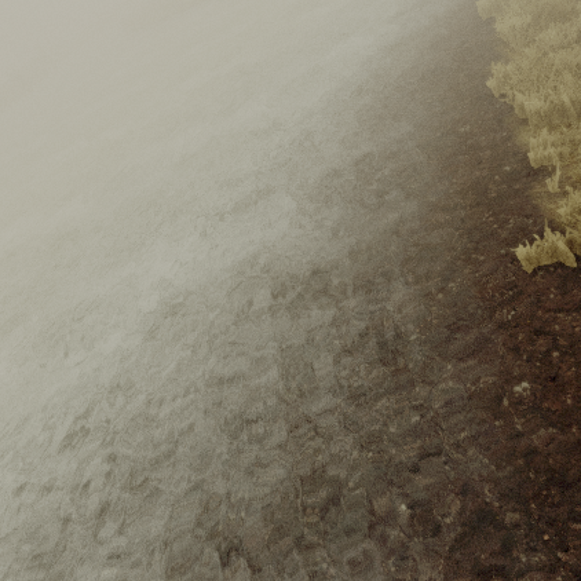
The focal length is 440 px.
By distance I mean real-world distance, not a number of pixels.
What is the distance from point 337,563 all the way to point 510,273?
2.78m

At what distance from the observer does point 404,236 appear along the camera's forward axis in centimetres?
498

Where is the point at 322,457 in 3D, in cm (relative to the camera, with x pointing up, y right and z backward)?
(-139, 29, -377)

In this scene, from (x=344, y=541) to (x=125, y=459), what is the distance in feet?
8.87

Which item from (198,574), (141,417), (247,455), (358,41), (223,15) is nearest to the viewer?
(198,574)

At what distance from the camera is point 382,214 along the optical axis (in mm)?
5446

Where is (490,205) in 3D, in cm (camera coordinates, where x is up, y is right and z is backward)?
(93, 220, -457)

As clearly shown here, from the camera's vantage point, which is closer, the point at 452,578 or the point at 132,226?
the point at 452,578

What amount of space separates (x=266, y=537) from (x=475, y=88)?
638 cm

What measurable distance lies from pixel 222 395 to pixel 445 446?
2.43m

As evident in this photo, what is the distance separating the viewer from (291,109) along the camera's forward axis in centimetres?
935

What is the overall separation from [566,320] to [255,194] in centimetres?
535

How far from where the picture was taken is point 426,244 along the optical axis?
4714mm

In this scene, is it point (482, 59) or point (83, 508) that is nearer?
point (83, 508)

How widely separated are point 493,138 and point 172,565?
5666 millimetres

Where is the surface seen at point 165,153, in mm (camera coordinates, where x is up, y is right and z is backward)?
(3538, -3129, -11464)

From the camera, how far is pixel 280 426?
4209mm

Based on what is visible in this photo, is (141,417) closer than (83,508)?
No

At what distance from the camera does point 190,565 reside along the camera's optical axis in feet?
12.5

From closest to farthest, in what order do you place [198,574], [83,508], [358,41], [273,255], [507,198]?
[198,574] < [507,198] < [83,508] < [273,255] < [358,41]

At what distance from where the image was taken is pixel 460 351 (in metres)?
3.70

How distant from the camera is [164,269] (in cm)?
734

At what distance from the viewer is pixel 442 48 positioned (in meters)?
7.70
